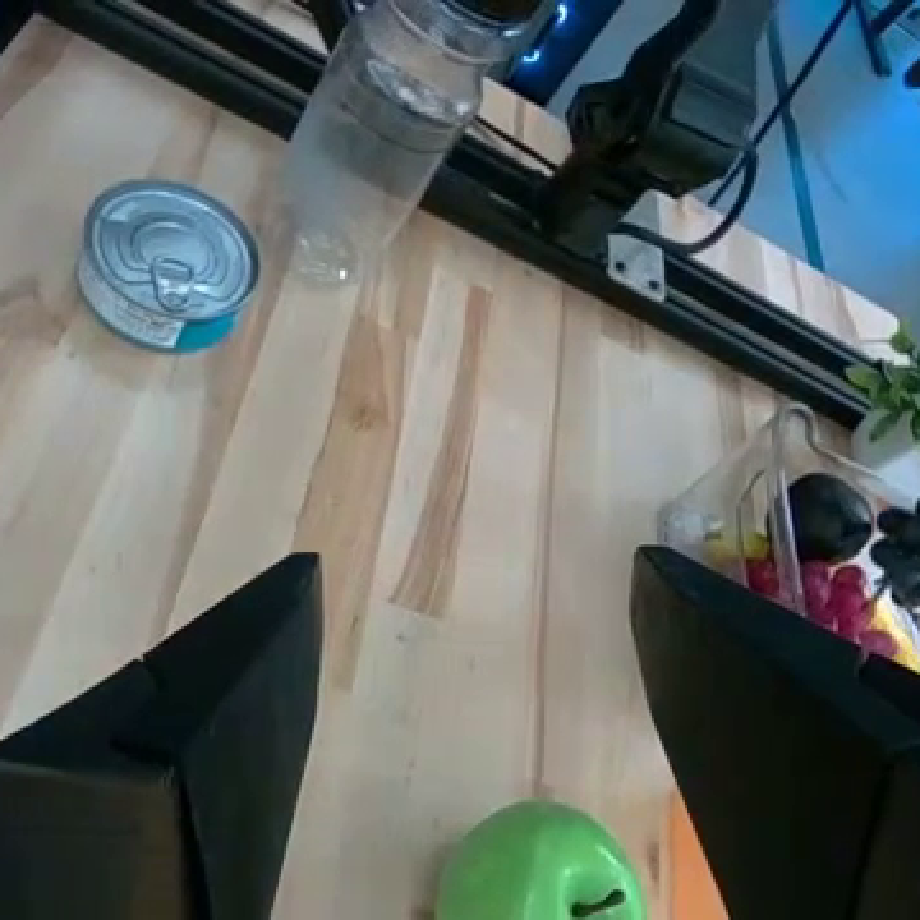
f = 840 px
> What is the Euclidean distance from the gripper fingertips to the green apple?
24.2 centimeters
